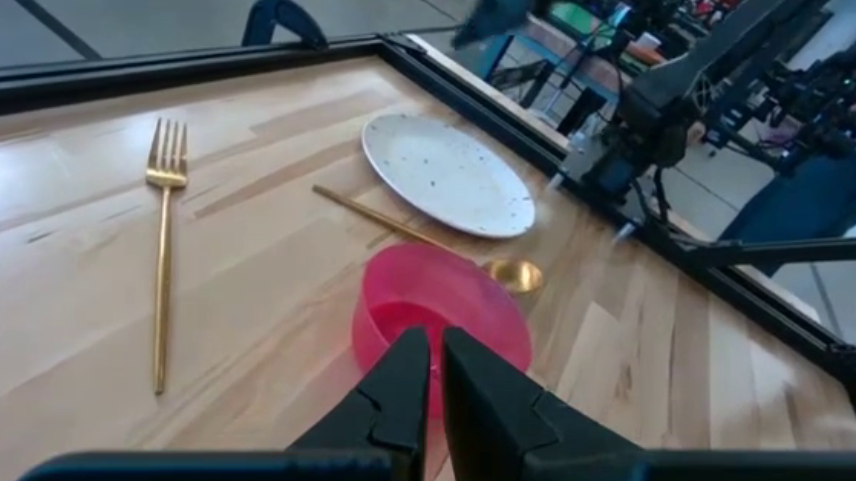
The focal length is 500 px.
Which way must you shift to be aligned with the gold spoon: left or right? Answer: right
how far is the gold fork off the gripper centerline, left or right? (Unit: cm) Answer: left 17.7
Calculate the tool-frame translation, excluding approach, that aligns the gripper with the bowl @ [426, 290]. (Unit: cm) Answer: right 1.0; down 8.8
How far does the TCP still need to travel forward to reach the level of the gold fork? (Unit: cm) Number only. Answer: 25.9
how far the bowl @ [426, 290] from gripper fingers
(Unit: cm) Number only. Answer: 26.3
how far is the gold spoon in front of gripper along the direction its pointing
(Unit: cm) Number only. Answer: 31.7
